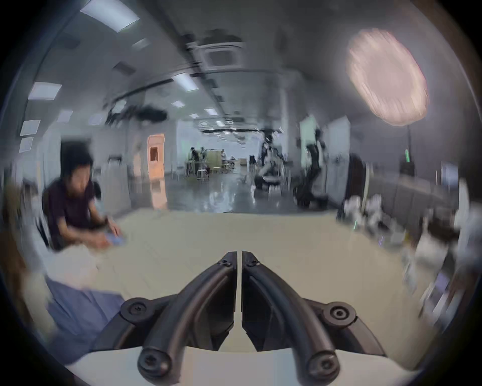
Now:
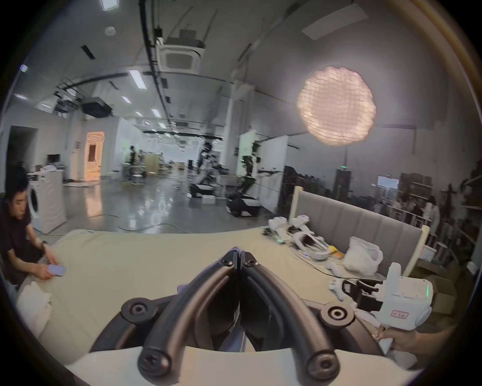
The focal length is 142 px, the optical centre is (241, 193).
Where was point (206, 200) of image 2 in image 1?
[272, 192]
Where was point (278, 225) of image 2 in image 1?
[352, 208]
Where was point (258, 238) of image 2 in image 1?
[333, 221]
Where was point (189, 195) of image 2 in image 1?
[254, 187]
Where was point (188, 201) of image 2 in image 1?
[253, 193]
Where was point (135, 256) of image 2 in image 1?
[207, 233]
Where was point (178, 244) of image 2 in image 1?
[253, 223]
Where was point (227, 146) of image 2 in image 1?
[288, 136]
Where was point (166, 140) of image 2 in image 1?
[225, 138]
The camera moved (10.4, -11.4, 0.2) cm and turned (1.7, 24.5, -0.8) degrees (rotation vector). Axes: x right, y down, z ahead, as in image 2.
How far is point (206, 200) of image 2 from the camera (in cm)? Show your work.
Match in image 1: (272, 192)
Lens distortion: small
Corrected for the turn = (272, 192) rotated by (-1.7, -24.5, 0.8) degrees = (210, 196)
Disparity in x = 210 − 206 = 4 px, too small to triangulate
Depth by eye ≈ 350.6 cm
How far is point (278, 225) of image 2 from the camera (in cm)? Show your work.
Match in image 1: (352, 208)
Lens distortion: too large to triangulate
Depth by eye ≈ 101.8 cm
